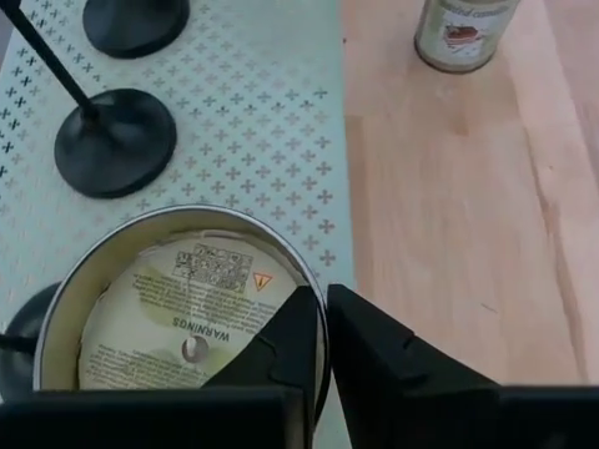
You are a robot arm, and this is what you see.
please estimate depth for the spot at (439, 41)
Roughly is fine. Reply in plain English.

Around 15 inches.

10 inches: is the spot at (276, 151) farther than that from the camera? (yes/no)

No.

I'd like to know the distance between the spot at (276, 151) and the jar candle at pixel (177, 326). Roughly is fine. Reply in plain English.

About 5 inches.

